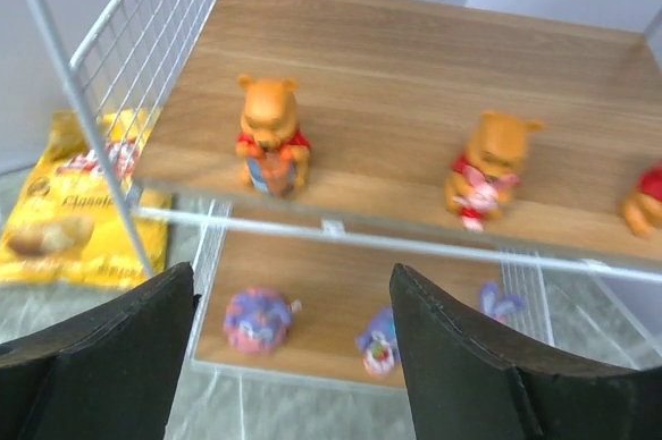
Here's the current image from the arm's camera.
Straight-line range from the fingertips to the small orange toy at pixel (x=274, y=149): 62 mm.
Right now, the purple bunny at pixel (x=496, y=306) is 287 mm from the gripper tips.
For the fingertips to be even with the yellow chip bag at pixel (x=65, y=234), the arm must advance 184 mm.
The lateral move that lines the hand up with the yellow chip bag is 234 mm left.
